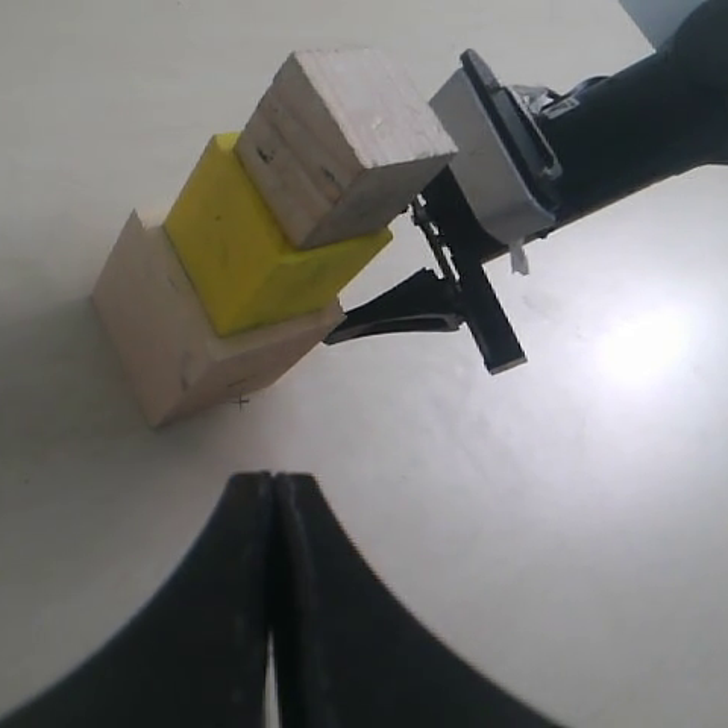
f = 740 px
### What's the grasp width for the pale wooden cube seen at <343, 143>?
Around 6.6 cm across.

### I want to know how far the pale wooden cube seen at <343, 143> is from the yellow cube seen at <249, 273>.
Close to 6.6 cm.

